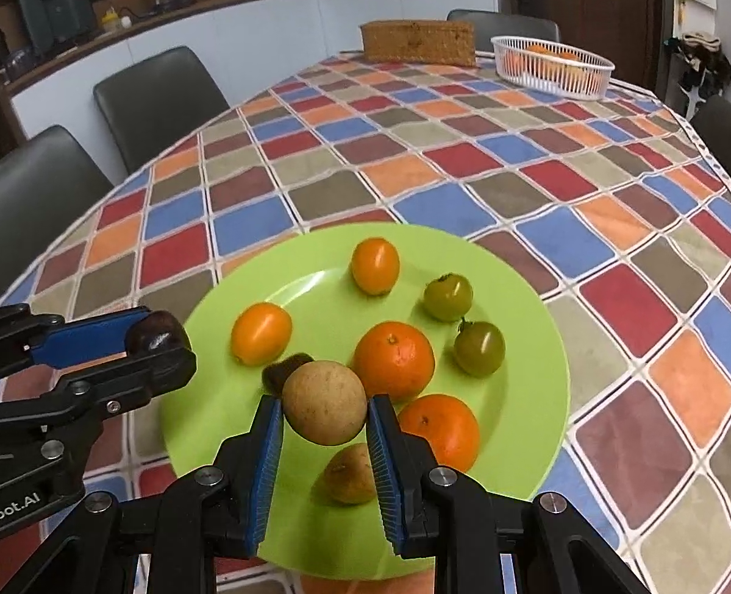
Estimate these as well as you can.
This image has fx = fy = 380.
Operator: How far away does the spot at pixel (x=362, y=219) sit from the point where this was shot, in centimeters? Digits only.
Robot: 30.6
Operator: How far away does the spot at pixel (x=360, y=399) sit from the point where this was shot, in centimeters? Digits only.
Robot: 11.6
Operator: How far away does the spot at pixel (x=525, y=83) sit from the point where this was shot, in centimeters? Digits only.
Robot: 59.0
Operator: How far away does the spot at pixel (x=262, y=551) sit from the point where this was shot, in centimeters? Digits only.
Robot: 12.4
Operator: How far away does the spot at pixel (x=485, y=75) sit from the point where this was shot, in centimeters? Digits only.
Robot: 63.3
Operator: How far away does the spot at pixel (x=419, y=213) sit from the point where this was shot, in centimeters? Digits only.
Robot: 30.5
